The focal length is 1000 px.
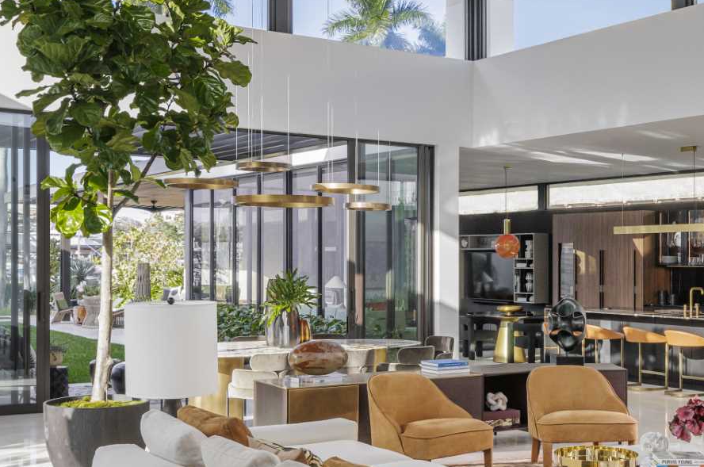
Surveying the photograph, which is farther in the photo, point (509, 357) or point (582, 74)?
point (582, 74)

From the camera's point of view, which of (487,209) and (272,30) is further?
(487,209)

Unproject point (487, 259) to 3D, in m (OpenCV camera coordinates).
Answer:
(2.39, 0.46, 17.59)

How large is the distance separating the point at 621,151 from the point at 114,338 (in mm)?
10558

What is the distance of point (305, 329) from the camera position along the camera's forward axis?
28.2ft

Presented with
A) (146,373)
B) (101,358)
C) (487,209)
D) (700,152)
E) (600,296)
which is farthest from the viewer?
(487,209)

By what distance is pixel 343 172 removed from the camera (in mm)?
12272

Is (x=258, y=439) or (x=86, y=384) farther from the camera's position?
(x=86, y=384)

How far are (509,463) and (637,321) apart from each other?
6.43 metres

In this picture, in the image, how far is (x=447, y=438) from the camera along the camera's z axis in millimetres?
6228

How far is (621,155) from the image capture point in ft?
43.1

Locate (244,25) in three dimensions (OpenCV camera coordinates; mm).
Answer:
(-1155, -2266, 11488)

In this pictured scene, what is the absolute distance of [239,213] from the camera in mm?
14682

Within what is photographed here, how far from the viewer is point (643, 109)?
399 inches

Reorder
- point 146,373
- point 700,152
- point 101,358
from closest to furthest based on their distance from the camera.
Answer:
point 146,373 → point 101,358 → point 700,152

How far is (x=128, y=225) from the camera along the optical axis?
20494mm

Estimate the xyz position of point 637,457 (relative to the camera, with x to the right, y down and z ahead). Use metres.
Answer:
(1.49, 1.17, 5.04)

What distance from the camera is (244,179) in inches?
594

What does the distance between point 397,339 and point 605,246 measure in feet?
16.0

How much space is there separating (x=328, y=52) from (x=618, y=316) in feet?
17.4

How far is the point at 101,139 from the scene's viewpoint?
5.55m

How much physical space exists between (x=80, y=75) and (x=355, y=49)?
6.85m

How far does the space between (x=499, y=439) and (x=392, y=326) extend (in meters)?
3.99
